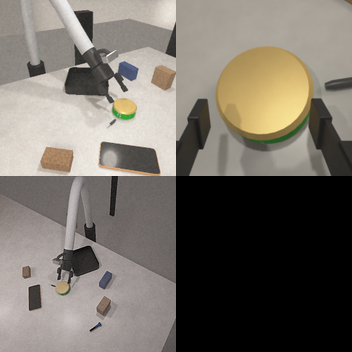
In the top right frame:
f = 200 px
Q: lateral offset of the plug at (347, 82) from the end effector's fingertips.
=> 8.0 centimeters right
